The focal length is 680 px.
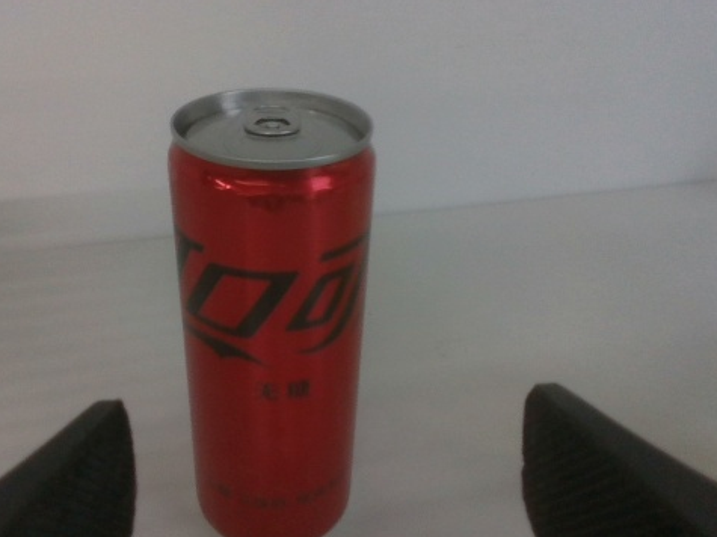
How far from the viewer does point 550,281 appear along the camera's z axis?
0.441 metres

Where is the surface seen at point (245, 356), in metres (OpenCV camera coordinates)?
(-0.032, 0.025, 0.194)

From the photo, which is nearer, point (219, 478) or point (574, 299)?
point (219, 478)

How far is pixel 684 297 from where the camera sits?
1.422ft

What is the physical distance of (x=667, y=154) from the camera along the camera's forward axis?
1.703ft

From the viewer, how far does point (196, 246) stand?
180 millimetres

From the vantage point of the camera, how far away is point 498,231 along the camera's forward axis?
49.3 cm

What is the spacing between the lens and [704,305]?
0.428m

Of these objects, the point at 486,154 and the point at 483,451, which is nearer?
the point at 483,451

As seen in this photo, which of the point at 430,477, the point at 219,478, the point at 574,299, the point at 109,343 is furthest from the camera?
the point at 574,299

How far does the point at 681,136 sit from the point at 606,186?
0.203ft

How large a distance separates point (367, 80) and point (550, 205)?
0.197 meters

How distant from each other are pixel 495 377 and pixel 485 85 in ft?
0.623

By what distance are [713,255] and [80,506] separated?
0.481 metres

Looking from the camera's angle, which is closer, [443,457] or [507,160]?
[443,457]

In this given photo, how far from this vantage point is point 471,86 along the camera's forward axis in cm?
43.5

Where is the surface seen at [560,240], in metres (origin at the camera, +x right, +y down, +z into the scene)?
(0.140, -0.019, 0.487)

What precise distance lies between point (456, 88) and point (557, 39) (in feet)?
0.227

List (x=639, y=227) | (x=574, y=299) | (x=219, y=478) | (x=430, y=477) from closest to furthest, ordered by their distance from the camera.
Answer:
1. (x=219, y=478)
2. (x=430, y=477)
3. (x=574, y=299)
4. (x=639, y=227)

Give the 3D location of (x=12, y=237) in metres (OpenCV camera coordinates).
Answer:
(-0.207, -0.019, 0.398)

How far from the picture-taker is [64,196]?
15.42 inches

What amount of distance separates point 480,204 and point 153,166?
22.8cm

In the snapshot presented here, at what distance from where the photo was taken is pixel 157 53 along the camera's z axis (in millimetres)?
364
